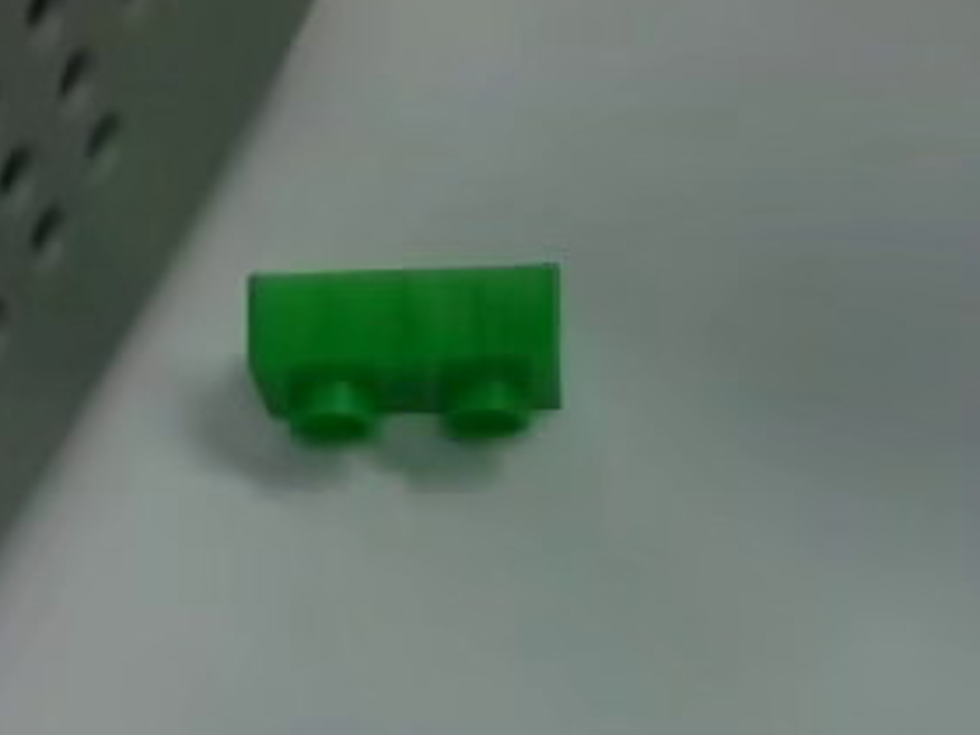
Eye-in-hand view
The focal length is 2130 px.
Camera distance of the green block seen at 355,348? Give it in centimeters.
About 21 cm.

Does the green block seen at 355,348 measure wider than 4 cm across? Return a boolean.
False

